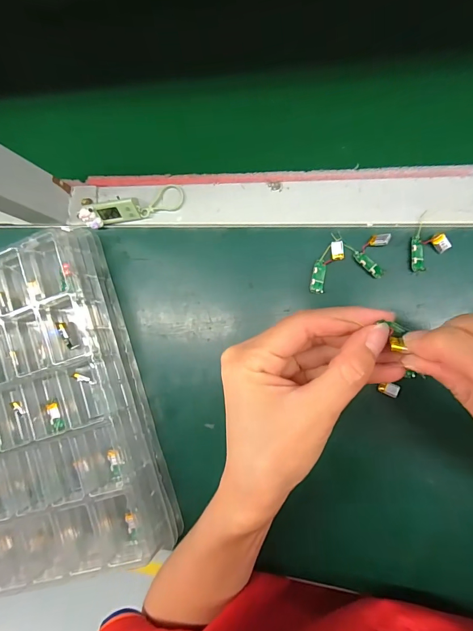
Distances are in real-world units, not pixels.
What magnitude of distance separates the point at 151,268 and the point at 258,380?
199mm

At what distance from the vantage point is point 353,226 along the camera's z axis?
29.5 centimetres

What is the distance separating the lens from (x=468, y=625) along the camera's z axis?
0.816 ft

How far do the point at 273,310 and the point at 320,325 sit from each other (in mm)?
135

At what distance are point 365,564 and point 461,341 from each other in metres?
0.225

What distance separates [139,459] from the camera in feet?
0.988

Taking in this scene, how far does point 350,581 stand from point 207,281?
0.272 meters

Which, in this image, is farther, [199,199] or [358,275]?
[199,199]

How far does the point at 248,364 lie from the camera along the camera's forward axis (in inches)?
6.87

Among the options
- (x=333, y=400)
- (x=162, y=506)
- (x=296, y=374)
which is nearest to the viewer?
(x=333, y=400)

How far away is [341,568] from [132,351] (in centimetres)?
25.5

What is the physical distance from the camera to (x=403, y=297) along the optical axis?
285 millimetres

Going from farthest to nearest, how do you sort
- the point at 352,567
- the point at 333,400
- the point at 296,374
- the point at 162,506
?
the point at 162,506, the point at 352,567, the point at 296,374, the point at 333,400

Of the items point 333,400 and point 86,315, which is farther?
point 86,315

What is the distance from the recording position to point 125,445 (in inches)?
11.57

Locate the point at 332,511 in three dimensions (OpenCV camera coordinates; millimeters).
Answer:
(78, 160, 282)

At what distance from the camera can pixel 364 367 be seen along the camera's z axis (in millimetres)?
166

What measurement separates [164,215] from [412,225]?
0.220m

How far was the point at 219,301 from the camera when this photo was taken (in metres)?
0.319

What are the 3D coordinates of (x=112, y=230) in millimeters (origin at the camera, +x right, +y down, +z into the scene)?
(-123, -84, 344)

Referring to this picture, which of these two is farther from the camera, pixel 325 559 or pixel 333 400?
pixel 325 559

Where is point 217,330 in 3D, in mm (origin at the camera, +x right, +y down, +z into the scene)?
(-17, 14, 318)

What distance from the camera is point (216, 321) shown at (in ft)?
1.046
